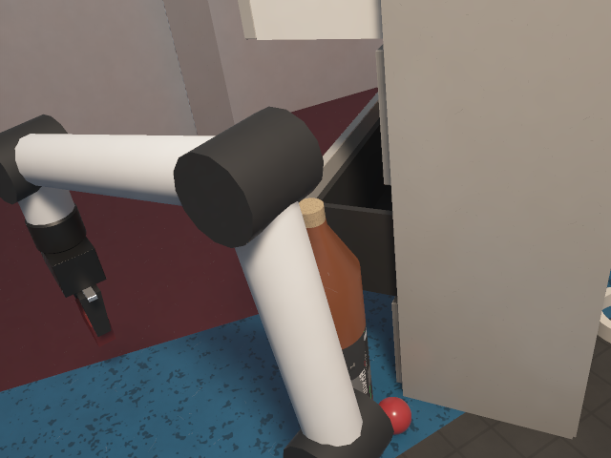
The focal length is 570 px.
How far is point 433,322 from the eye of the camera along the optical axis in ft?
2.082

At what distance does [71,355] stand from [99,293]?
5.530 ft

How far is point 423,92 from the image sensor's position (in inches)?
19.32

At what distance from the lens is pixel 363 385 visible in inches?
25.48

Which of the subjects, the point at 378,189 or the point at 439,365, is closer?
the point at 439,365

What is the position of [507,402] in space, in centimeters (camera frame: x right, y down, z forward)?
(23.4, 20.1, 65.6)

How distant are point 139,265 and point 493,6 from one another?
241.1cm

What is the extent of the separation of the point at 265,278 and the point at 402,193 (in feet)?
0.671

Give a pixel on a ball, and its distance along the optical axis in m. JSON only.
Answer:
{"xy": [397, 413], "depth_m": 0.660}

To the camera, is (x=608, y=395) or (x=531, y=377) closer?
(x=531, y=377)

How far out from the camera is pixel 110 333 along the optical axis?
2.468 feet

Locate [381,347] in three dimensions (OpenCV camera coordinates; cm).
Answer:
(10.8, 16.9, 80.4)

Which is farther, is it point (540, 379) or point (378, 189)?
point (378, 189)

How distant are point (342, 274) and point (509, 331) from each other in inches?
7.61

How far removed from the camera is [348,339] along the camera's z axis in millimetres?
596

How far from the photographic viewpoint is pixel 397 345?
69.7cm

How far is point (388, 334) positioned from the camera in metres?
0.824

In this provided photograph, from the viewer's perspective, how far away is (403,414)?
0.661 m
